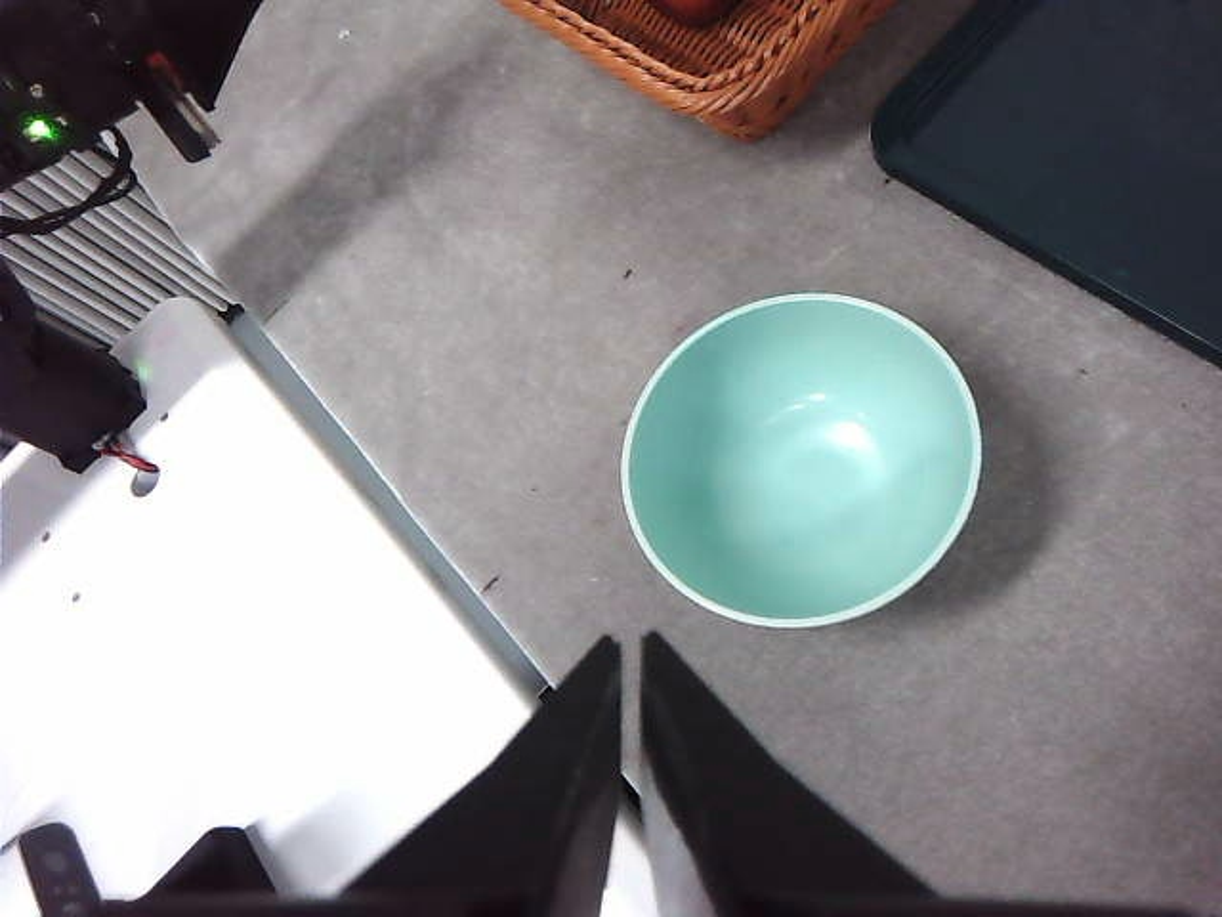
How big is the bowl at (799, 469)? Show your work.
Real size ≈ 12.6 cm
Edges: (623, 459), (980, 459)
Size in pixels = 980 - 623 = 357 px
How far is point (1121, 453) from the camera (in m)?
0.30
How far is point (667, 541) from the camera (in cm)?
31.9
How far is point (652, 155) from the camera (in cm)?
42.8
